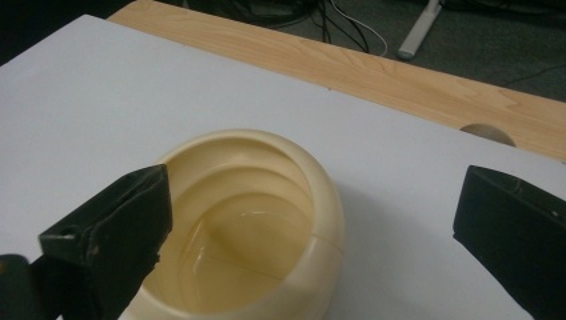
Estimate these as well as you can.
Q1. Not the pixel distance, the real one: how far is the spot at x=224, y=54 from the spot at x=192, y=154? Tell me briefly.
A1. About 276 millimeters apart.

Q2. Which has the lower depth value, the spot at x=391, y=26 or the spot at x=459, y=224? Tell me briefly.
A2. Looks like the spot at x=459, y=224.

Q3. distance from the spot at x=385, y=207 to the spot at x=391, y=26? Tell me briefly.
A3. Somewhere around 1488 millimeters.

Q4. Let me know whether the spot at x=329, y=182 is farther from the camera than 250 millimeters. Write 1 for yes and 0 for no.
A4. 0

